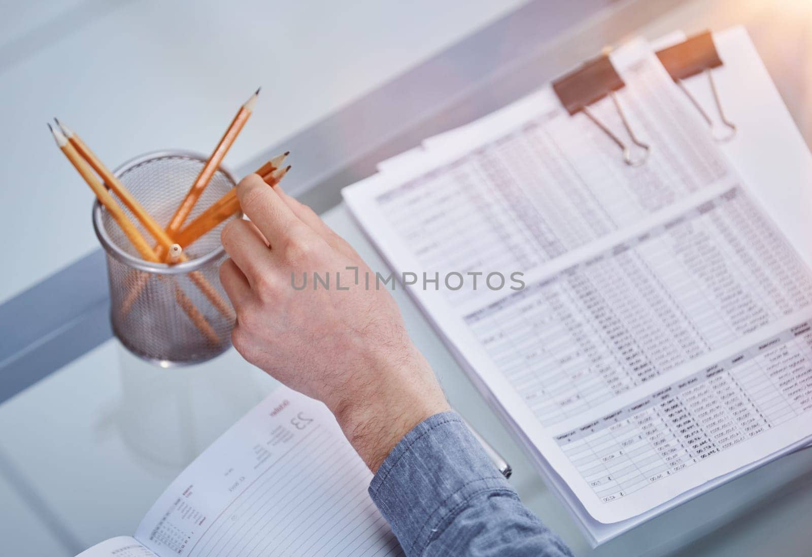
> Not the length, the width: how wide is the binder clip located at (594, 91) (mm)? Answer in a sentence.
The binder clip located at (594, 91) is roughly 35 mm across.
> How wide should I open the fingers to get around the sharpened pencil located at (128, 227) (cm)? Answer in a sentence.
The physical width of the sharpened pencil located at (128, 227) comes out to 0.6 cm.
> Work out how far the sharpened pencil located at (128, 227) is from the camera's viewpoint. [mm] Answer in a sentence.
Along the camera's viewing axis, the sharpened pencil located at (128, 227) is 500 mm out.
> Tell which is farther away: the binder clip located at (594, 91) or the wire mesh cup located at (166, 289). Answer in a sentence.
In terms of distance to the camera, between the binder clip located at (594, 91) and the wire mesh cup located at (166, 289) the larger belongs to the binder clip.
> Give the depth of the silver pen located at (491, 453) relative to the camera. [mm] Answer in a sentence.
The z-distance from the camera to the silver pen located at (491, 453) is 540 mm.
